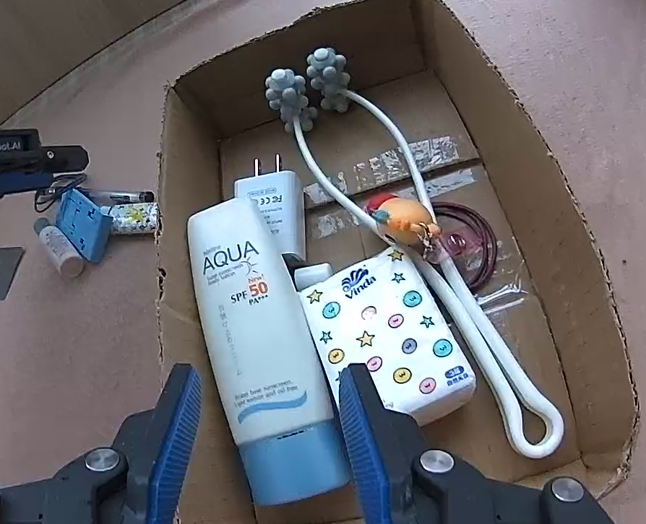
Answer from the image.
1. Can you tell how far the cardboard box near x=533, y=141 is from the camera in centimeters? Just the number.
16.5
2. Range to the spot at pixel x=372, y=302 in centimeters? Just the number.
18.5
3. Give me the depth of the spot at pixel x=642, y=228. In centimeters, please. Just the number.
19.5
4. Which one is closer up, the spot at pixel x=369, y=430 or the spot at pixel x=226, y=417?
spot at pixel x=369, y=430
5. Depth of the spot at pixel x=76, y=92 from the viewer in centimeters? Just the number.
40.5
6. Can you tell how far the spot at pixel x=266, y=142 is from the camera in centimeters? Just the number.
27.9
